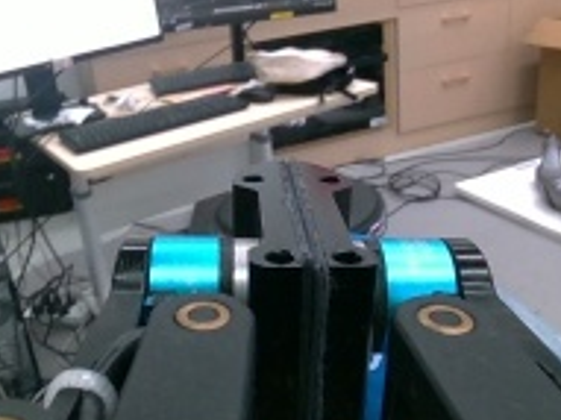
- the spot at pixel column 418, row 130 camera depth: 3.03 metres
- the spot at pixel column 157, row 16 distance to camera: 1.61 metres
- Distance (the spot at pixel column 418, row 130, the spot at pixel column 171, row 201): 1.54 metres
